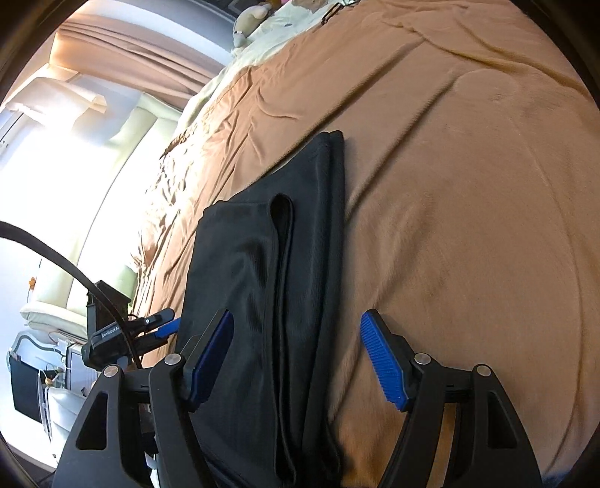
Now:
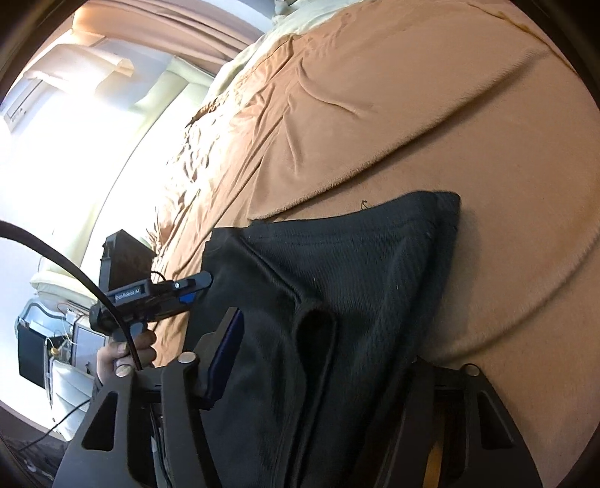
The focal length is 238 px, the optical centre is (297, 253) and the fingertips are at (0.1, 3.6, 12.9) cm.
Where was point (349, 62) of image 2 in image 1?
[295, 86]
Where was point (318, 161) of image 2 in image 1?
[275, 150]
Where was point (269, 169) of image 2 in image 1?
[241, 167]
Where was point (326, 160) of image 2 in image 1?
[279, 148]
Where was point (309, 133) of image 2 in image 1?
[268, 138]
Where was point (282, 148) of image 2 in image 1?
[249, 153]
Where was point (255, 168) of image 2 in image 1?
[230, 173]
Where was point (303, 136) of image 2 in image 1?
[264, 141]
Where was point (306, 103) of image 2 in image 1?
[265, 120]
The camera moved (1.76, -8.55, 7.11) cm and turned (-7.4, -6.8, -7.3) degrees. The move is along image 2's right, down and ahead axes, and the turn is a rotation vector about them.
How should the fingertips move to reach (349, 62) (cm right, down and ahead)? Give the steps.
Same point in image 1: (295, 86)
Lens distortion: large, but it mostly cancels out here
Without the rotation = (295, 86) rotated by (7.4, 6.8, 7.3) degrees = (351, 36)
Shift in y = 36 - 62 = -26 px
Pixels from centre = 36 - 253 = -217 px
Depth = (focal length * move down - pixels from centre * move ahead) / shift = (238 * (-8.55) - (-217) * 7.11) / (-26) = (-2034.9 - (-1542.87)) / (-26) = -492.03 / (-26) = 18.9 cm
Right of the camera: about 5.6 cm
Down from the camera: about -20.4 cm
Offset = (right, down, depth) - fingertips = (5.6, -20.4, 18.9) - (0.1, 3.6, 12.9) = (5.5, -24.0, 6.0) cm
Between the fingers? no
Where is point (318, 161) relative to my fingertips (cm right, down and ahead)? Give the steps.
Same point in image 1: (275, 150)
Lens distortion: too large to triangulate
Estimated depth: about 17.7 cm
Right of the camera: about 1.6 cm
Down from the camera: about -7.2 cm
Offset = (right, down, depth) - fingertips = (1.6, -7.2, 17.7) - (0.1, 3.6, 12.9) = (1.5, -10.8, 4.8) cm
Between the fingers? no
